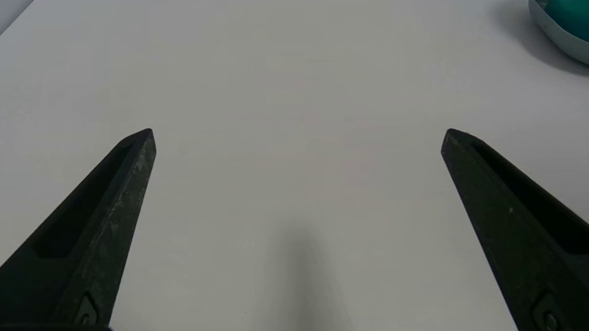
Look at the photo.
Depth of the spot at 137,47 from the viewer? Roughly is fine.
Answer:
Depth: 13 inches.
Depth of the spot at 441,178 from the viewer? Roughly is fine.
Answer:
Depth: 9 inches.
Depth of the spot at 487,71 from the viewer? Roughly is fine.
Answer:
Depth: 12 inches.
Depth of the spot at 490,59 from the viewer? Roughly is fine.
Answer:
Depth: 13 inches.
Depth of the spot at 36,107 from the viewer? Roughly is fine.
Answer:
Depth: 10 inches.
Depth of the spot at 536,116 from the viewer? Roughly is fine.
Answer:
Depth: 11 inches.
